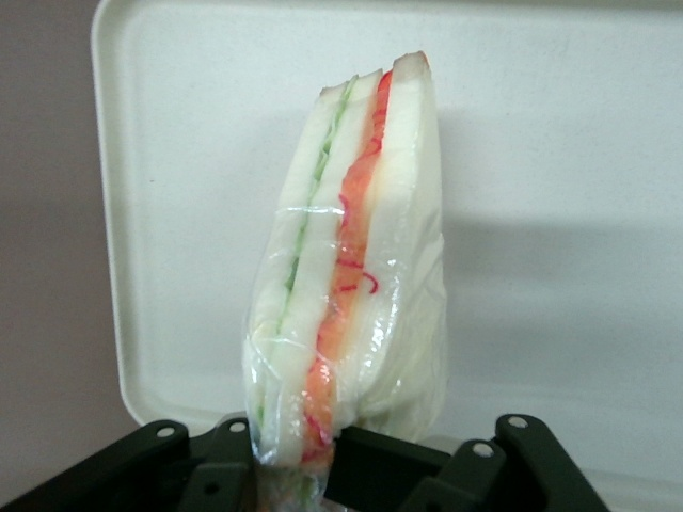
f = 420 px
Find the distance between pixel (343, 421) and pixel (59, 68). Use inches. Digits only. 9.8
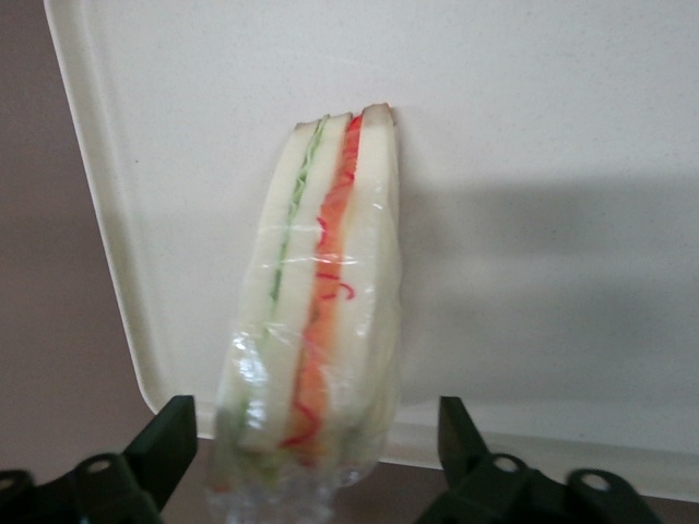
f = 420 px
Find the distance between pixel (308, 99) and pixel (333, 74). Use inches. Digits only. 0.6
